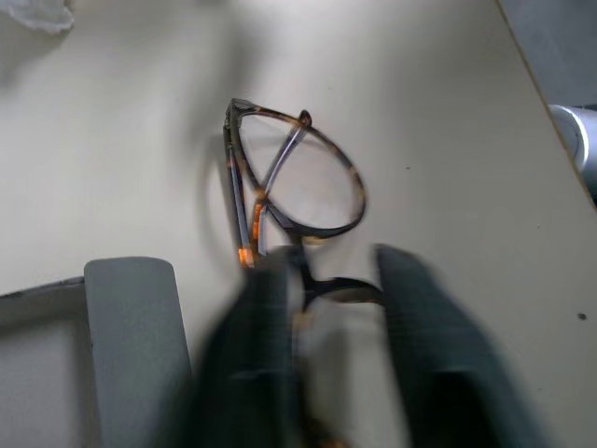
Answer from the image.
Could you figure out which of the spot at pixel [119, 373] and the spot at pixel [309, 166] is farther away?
the spot at pixel [309, 166]
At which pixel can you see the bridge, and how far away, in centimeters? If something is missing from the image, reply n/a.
[297, 239], 12 centimetres
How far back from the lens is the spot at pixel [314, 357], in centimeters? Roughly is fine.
11 centimetres
